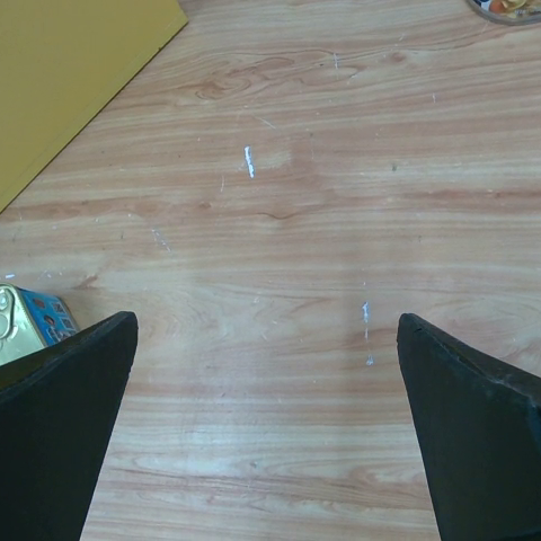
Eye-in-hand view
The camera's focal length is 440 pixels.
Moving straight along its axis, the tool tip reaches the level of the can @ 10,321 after 8.0 cm.
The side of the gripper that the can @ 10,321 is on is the left.
